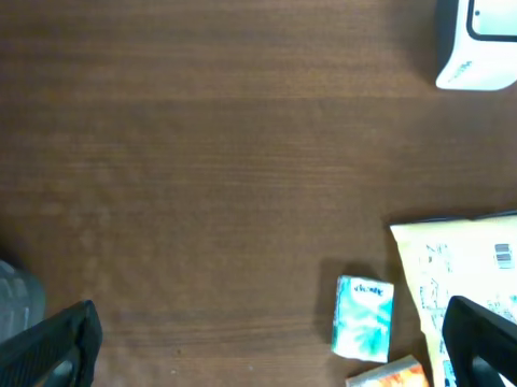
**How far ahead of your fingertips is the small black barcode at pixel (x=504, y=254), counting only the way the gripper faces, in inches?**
approximately 8.5 in

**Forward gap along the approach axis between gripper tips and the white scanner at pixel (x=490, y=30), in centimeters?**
approximately 31.9 cm

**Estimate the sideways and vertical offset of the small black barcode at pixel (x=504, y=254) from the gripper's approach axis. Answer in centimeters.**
23.0 cm right; 13.4 cm down

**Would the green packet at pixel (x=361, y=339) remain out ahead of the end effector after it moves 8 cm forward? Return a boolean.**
true

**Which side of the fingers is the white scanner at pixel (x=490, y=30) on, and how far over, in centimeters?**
21.9 cm right

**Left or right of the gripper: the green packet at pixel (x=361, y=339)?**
right

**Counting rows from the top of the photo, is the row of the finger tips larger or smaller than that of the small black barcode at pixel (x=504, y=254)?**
larger

